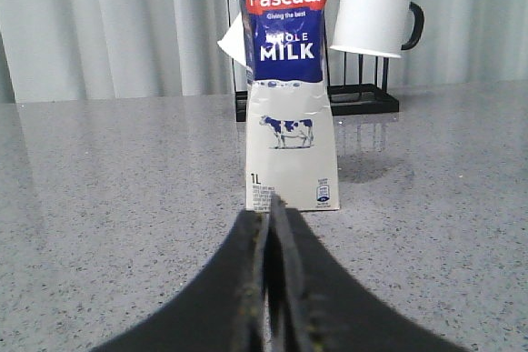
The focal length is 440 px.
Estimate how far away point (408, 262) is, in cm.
28.6
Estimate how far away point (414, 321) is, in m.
0.236
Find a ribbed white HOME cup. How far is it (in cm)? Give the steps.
Position in the image: (373, 7)
Endpoints: (338, 12), (405, 23)
Size in pixels = √((405 - 338)² + (23 - 12)²) = 68 px
Actual size ≈ 8.4 cm
Depth = focal length · actual size / size in pixels = 440 · 8.4 / 68 = 54.4 cm
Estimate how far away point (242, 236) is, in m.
0.100
